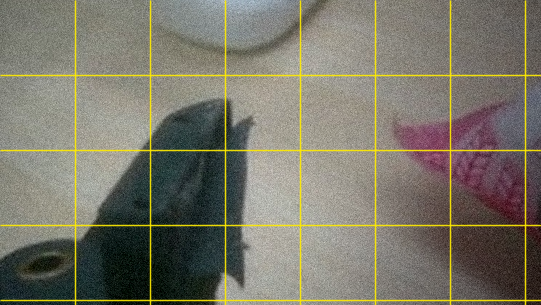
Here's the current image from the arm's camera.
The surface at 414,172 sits 19 centimetres from the camera.
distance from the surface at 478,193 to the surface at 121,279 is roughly 11 centimetres
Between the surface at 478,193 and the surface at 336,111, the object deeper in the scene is the surface at 336,111.
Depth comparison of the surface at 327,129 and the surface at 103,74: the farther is the surface at 103,74.
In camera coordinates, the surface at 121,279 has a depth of 7 centimetres.
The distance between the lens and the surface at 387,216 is 18 centimetres.
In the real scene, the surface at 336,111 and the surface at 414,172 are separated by 4 centimetres, point to point.
